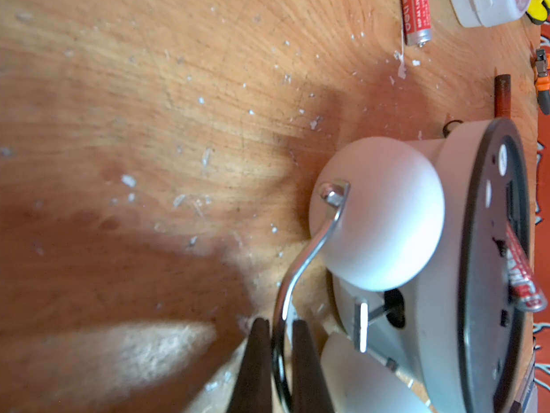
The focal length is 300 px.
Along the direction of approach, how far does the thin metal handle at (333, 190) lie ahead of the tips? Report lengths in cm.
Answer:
1.6 centimeters.
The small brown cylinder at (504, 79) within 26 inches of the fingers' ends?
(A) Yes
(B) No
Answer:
A
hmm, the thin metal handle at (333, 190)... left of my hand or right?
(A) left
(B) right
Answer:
B
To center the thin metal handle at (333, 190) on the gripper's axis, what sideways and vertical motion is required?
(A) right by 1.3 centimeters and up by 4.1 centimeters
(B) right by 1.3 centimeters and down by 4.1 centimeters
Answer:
A
